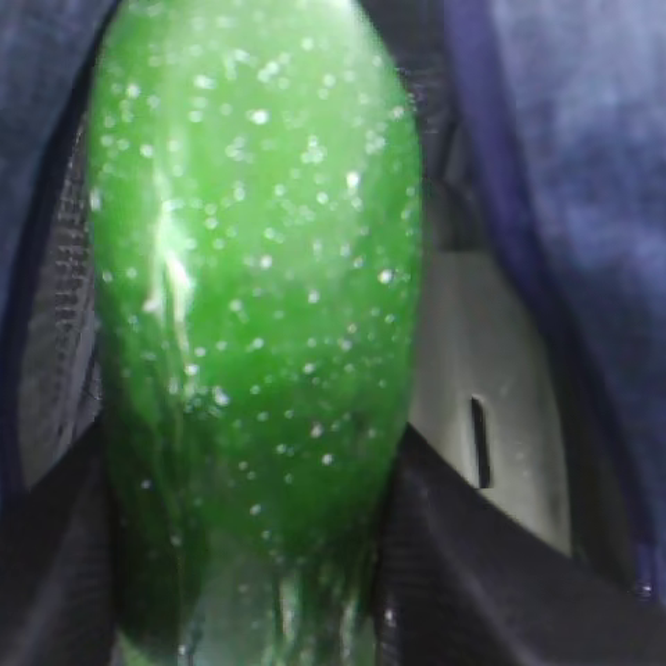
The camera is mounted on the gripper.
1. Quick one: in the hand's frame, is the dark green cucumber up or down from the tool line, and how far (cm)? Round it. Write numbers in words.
Six centimetres up
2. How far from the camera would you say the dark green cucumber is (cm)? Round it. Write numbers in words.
Seven centimetres
